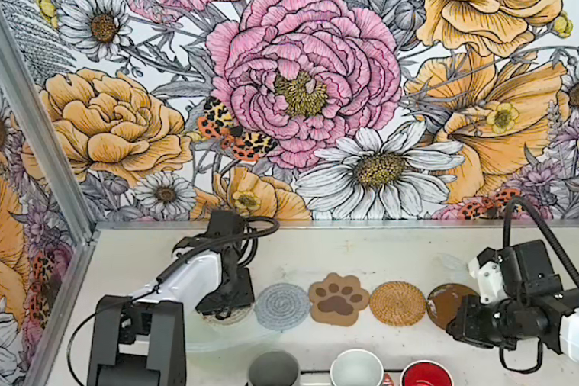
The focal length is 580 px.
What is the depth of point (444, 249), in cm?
121.7
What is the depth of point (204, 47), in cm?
98.5
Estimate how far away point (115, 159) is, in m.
1.16
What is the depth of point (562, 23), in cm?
96.1
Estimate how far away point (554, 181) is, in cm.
121.6
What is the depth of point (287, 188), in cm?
122.3
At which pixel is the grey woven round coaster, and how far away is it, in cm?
(279, 307), 110.0 cm
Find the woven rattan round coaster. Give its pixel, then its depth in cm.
(400, 304), 111.1 cm
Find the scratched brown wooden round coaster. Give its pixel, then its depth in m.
(444, 300), 1.120 m
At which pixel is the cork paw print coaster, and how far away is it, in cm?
(333, 300), 111.7 cm
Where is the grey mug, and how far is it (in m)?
(274, 376), 0.886 m
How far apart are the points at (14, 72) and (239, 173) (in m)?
0.43
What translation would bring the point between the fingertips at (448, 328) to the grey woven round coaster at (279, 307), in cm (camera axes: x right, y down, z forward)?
-28.8, -2.6, 16.9
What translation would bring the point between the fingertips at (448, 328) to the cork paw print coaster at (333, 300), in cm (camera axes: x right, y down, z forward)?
-18.5, -3.8, 18.6
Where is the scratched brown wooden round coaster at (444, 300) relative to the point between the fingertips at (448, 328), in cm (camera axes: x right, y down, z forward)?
2.8, -3.8, 18.9
